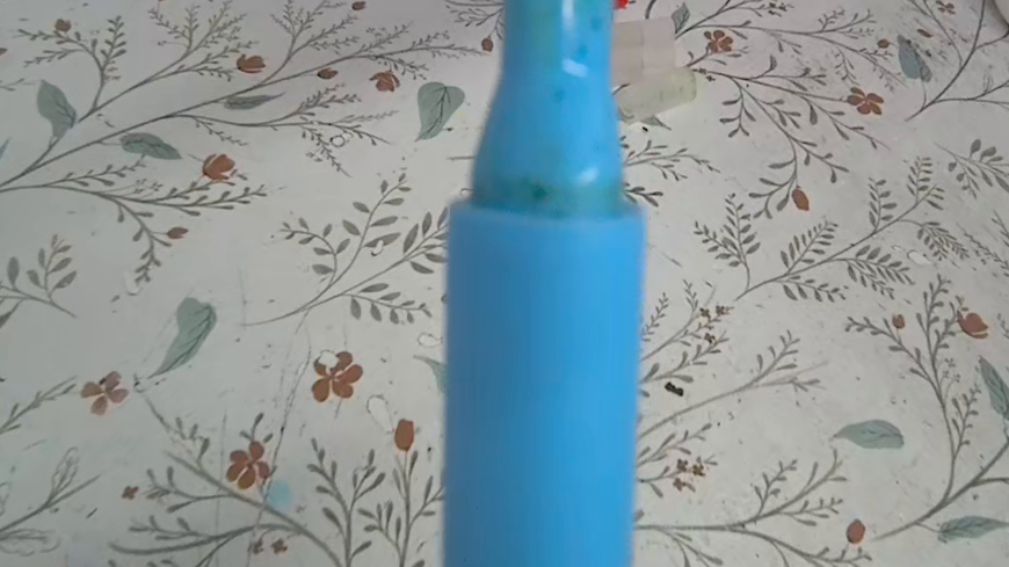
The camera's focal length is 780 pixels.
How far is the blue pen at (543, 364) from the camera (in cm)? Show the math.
True size: about 1.4 cm
Opposite edges: (446, 361), (637, 368)
Size in the image = sqrt((637 - 446)^2 + (368 - 361)^2) = 191 px
Depth = focal length * true size / size in the image = 780 * 1.4 / 191 = 5.7 cm
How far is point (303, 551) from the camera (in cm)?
22.3
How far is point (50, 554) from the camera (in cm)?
21.2
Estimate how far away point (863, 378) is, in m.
0.289
